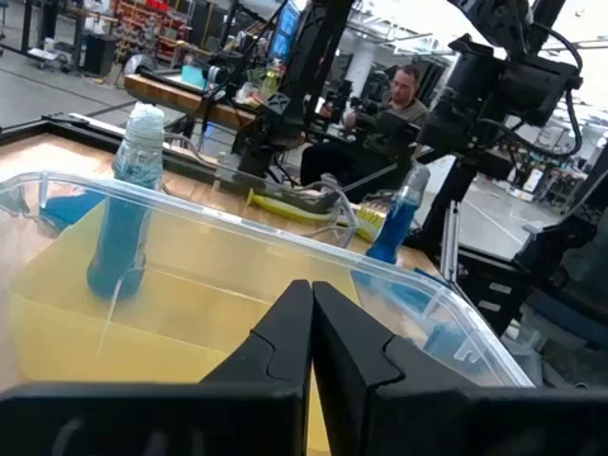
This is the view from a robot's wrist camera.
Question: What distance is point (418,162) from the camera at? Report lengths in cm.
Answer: Approximately 50.6 centimeters.

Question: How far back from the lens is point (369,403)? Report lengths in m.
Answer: Approximately 0.062 meters.

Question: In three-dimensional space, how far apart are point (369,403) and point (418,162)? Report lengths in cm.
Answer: Approximately 47.4 centimeters.

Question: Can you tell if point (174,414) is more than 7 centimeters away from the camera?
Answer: No.

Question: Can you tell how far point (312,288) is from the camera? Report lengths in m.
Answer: Approximately 0.101 meters.

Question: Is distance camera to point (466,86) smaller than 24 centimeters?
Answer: No.

